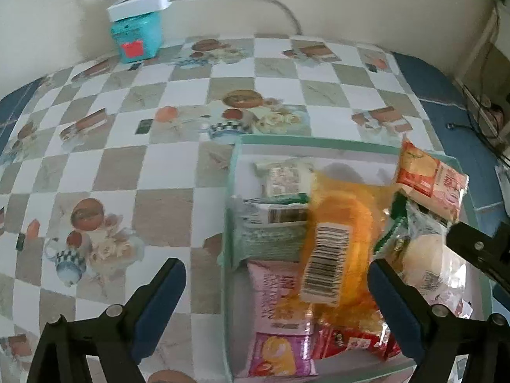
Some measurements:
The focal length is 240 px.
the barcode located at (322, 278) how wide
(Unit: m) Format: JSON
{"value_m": 0.021}

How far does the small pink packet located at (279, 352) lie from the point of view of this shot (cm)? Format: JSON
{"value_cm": 14.5}

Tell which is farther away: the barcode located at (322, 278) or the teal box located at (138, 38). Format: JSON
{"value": "teal box"}

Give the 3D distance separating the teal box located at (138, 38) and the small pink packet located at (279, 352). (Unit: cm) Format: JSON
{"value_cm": 47.0}

